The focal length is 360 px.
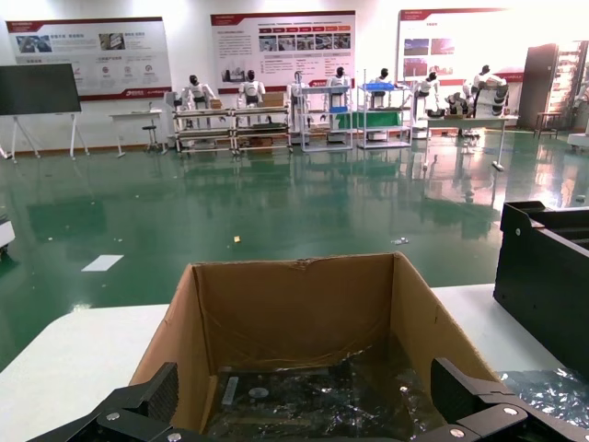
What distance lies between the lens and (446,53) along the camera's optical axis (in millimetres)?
6238

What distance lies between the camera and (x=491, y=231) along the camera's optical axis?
9.362ft

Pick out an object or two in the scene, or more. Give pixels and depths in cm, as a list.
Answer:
- open box (304,346): 44.2 cm
- shiny bagged board (317,405): 37.0 cm

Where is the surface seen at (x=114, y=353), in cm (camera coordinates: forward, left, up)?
(49.3, 24.4, -18.4)

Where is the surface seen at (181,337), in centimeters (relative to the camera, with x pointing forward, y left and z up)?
(34.8, 10.7, -11.4)

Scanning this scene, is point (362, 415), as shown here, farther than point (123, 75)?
No

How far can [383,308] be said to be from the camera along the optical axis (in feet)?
1.40

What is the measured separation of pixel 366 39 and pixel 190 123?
3.37 metres

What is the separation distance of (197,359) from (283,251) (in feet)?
7.45

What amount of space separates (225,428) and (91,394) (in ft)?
0.59

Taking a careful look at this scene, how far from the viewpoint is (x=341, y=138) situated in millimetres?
6279

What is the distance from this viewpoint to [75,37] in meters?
5.86

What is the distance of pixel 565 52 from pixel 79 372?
7.73m

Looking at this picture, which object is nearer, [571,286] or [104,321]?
[571,286]

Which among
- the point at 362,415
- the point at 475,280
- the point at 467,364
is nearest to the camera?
the point at 467,364

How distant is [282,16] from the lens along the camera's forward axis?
606.4cm

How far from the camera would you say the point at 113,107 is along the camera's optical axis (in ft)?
20.76

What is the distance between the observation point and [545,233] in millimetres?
464
